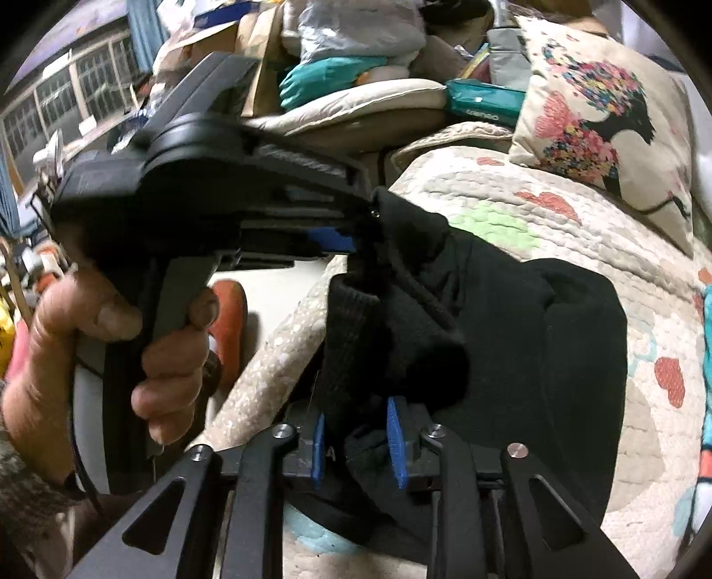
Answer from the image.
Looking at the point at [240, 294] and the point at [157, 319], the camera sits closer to the point at [157, 319].
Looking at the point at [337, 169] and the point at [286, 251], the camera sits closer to the point at [337, 169].
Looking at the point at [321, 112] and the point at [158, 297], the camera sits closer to the point at [158, 297].
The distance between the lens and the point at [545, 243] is 22 cm.
